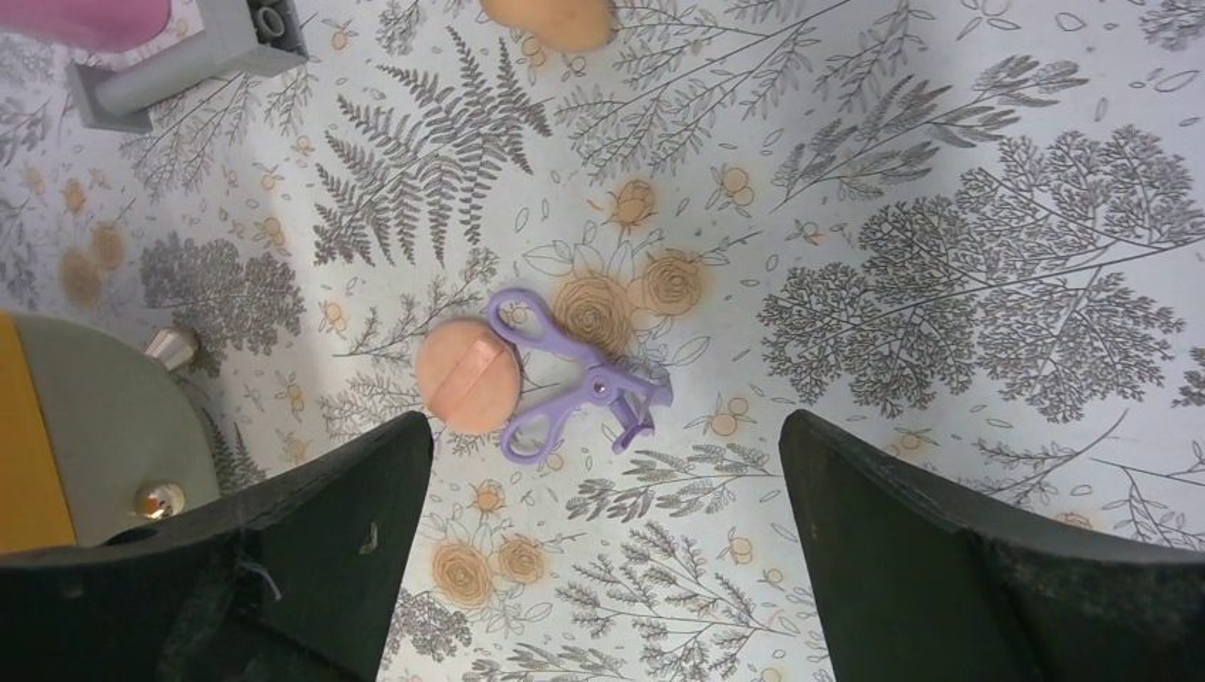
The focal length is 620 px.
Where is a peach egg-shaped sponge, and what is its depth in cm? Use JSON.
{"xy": [466, 365], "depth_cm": 30.4}
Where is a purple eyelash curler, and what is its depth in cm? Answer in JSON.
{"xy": [608, 387], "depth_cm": 28.3}
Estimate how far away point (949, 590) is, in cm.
7.5
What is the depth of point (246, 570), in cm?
7.4
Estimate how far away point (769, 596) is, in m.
0.289
